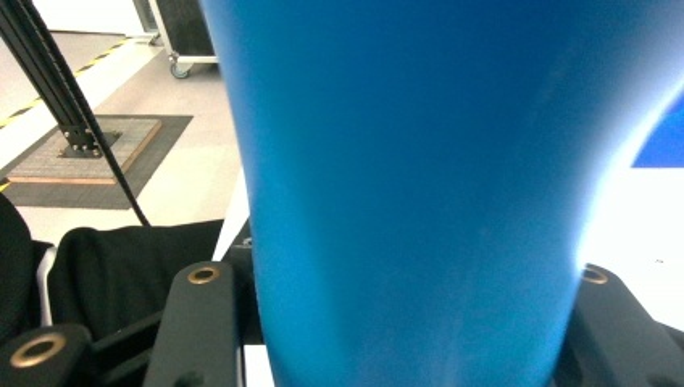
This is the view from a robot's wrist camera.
Of the spot at <44, 258> and the spot at <134, 160>, the one farther from the camera is the spot at <134, 160>.
distance from the blue bottle seen at <404, 162> to the spot at <162, 113> is roughly 81.2 inches
Looking at the spot at <160, 73> and the spot at <263, 241>, the one further back is the spot at <160, 73>.
The z-distance from the camera to the blue bottle seen at <404, 162> is 1.7 inches.
